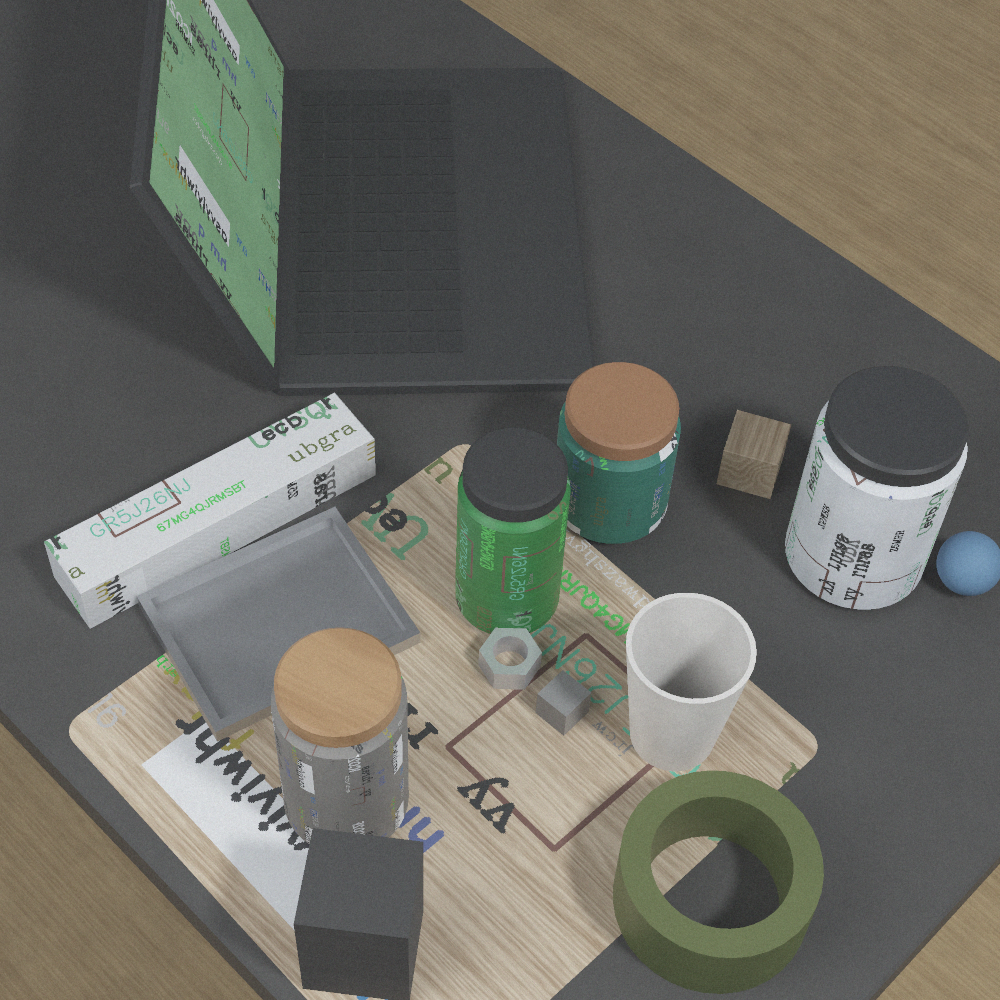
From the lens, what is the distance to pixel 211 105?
119.1 cm

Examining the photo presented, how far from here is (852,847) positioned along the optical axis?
1.021 meters

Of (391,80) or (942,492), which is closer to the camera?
(942,492)

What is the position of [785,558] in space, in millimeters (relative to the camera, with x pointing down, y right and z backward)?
(37, 179, -1138)

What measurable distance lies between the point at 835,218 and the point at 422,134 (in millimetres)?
1306

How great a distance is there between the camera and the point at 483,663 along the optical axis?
3.519 ft

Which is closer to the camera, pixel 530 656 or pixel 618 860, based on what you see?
pixel 618 860

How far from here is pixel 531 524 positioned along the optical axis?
39.57 inches

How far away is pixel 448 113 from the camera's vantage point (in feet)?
4.449

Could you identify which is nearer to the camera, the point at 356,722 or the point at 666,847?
the point at 356,722

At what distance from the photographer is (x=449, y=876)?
1.002 metres

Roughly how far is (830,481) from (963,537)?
120 millimetres

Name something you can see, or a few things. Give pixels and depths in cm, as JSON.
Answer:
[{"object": "cube", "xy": [563, 702], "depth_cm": 104.5}]

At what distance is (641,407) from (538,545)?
0.387 ft

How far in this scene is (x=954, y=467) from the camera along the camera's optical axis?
1030mm

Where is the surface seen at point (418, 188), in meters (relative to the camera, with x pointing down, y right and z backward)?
(-0.224, -0.059, -1.307)

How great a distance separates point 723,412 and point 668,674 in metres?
0.228

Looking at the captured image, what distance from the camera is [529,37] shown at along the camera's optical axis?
2.742 m
